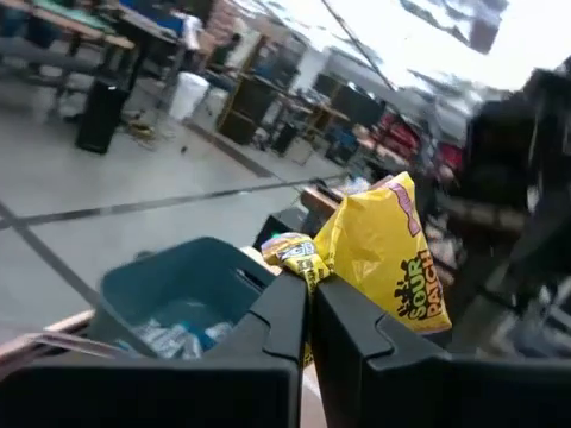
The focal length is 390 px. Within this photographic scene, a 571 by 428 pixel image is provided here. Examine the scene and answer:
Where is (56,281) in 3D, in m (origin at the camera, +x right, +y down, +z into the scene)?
(-1.047, 0.307, 1.716)

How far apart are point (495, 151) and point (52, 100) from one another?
4.29 m

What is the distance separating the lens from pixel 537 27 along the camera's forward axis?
13.902ft

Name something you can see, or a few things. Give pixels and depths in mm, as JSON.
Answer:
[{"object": "yellow candy packet", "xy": [381, 255], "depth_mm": 111}]

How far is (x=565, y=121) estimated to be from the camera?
11.98 inches

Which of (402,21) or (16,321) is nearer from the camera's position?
(16,321)

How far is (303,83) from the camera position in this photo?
536.8cm

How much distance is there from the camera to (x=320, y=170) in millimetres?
5708

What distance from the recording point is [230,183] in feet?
13.62

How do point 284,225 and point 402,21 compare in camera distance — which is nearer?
point 284,225

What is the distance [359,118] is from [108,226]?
397.5 centimetres

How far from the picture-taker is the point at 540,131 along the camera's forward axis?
0.904ft

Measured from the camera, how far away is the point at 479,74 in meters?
4.72

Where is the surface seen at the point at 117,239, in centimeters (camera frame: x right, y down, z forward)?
(-99.0, 15.1, 223.2)

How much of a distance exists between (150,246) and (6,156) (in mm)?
1139

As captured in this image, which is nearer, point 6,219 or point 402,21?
point 6,219

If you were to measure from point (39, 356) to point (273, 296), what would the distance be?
44.3 centimetres

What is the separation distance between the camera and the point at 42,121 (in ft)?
10.36
